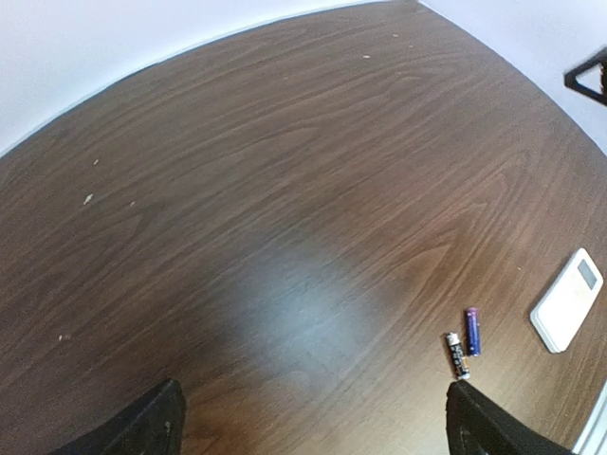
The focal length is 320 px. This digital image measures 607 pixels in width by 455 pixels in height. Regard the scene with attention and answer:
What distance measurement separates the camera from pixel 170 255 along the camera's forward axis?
257 mm

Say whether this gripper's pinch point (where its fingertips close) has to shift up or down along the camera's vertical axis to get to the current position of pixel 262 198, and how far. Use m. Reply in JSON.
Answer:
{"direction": "up", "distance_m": 0.088}

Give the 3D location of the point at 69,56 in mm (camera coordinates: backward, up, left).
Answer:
(-295, 242, 323)

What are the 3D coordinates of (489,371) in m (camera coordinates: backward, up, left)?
(-0.241, -0.121, -0.161)

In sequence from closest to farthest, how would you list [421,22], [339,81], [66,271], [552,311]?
[66,271] < [552,311] < [339,81] < [421,22]

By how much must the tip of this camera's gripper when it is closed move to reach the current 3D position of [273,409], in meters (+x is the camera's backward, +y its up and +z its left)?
(-0.121, -0.076, 0.029)

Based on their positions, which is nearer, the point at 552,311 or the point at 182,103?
the point at 552,311

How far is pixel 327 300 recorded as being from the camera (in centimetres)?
25.7

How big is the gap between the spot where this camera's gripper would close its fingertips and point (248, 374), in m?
0.15

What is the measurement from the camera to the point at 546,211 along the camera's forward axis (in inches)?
13.06

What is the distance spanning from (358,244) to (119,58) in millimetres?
418

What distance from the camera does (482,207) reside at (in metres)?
0.32

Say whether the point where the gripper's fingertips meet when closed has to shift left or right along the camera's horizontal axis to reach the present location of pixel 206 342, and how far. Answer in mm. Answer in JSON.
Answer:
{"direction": "left", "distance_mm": 83}

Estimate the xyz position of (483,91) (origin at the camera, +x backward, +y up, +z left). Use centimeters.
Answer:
(-42.5, 23.3, -27.5)

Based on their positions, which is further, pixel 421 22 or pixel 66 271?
pixel 421 22

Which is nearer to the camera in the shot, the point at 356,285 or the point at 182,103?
the point at 356,285

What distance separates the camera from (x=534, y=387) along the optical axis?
23.6 cm

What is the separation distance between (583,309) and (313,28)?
1.799 feet

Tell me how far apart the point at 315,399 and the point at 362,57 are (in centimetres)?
44.1

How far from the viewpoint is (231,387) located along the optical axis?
218mm

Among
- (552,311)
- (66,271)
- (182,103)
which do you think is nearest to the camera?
(66,271)

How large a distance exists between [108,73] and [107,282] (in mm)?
319

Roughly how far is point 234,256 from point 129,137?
0.20 m

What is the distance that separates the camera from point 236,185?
0.29 m

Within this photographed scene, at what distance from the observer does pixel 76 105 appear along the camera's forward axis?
1.081 feet

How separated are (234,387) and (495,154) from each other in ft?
1.30

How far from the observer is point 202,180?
293 mm
